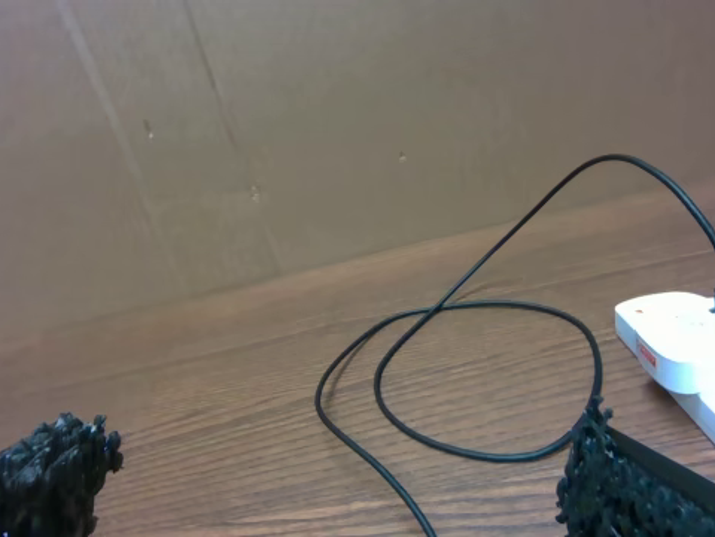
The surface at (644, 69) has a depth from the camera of 53.4 cm.
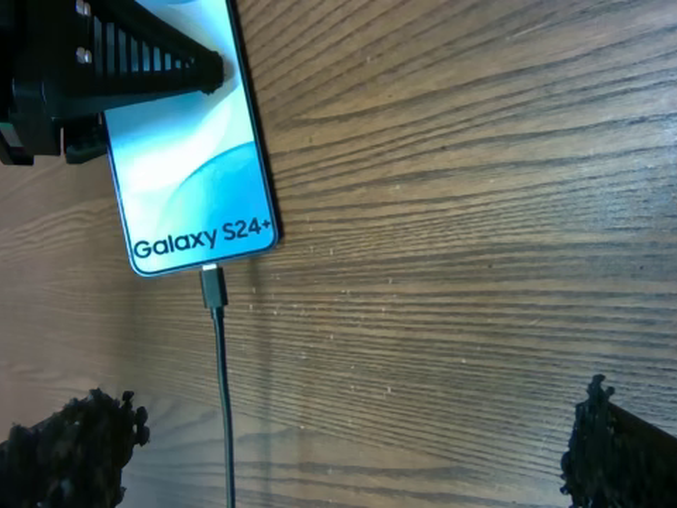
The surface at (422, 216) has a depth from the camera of 18.9 cm.
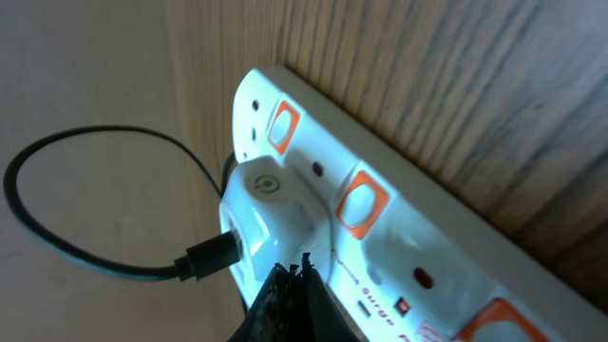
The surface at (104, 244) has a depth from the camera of 53.2 cm.
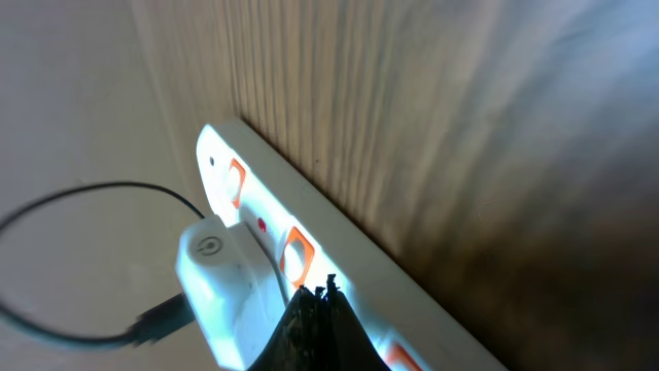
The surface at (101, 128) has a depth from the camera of 39.1 cm.
